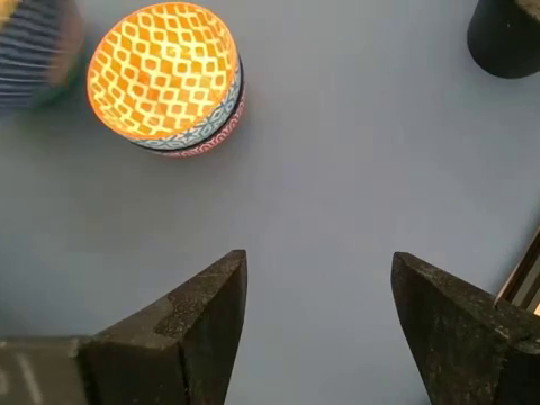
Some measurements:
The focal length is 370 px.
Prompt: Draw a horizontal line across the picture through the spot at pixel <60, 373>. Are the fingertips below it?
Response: nope

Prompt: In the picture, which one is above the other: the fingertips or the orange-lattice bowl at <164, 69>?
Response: the orange-lattice bowl at <164, 69>

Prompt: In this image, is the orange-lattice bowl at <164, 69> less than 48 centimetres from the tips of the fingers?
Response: yep

